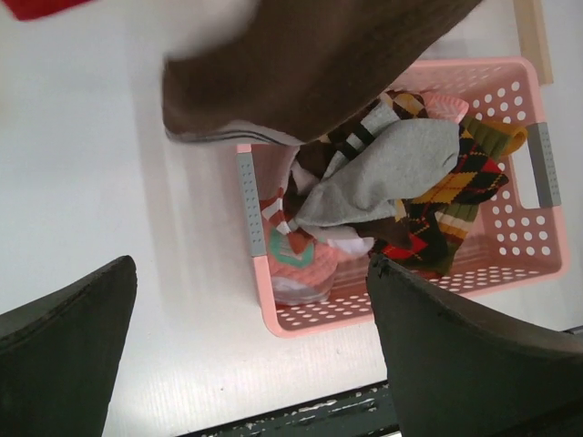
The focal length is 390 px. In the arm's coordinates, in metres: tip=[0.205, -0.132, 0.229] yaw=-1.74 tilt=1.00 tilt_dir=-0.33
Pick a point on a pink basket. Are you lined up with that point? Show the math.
Pink basket: at (515, 252)
Spot straight below the gripper: (198, 262)
Gap right in the image: about 0.320 m
Gap up in the image: about 0.007 m
Image right, in the arm's axes = (cos(yaw), sin(yaw)) = (cos(-1.74), sin(-1.74)) = (-0.168, -0.986)
Image up, in the arm's axes = (-sin(yaw), cos(yaw)) = (0.986, -0.168)
Move = gap right * image right + gap up * image up = 0.320 * (-0.168, -0.986) + 0.007 * (0.986, -0.168) = (-0.047, -0.317) m
New position = tip + move = (0.205, -0.132) + (-0.047, -0.317) = (0.158, -0.449) m
Distance to move = sqrt((-0.047)^2 + (-0.317)^2) = 0.320 m
Lined up (within 0.02 m)? 0.320 >= 0.02, so no
